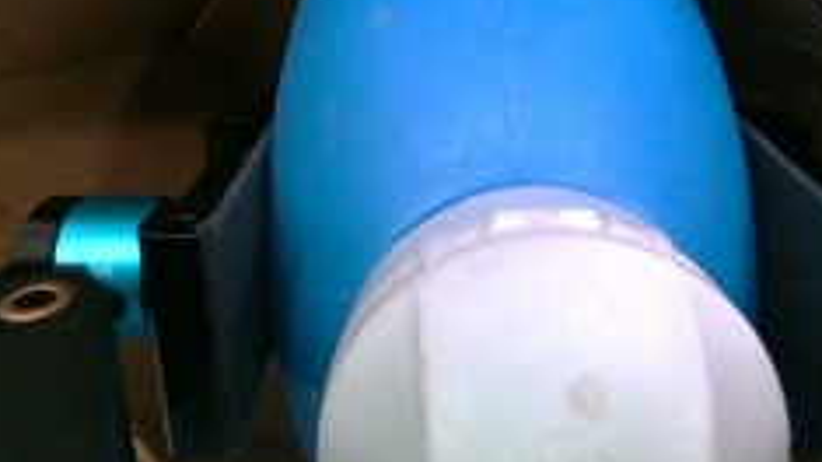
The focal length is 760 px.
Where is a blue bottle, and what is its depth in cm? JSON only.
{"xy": [533, 386], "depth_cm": 5.6}
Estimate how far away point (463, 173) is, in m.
0.075
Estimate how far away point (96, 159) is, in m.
0.142
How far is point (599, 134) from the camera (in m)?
0.077
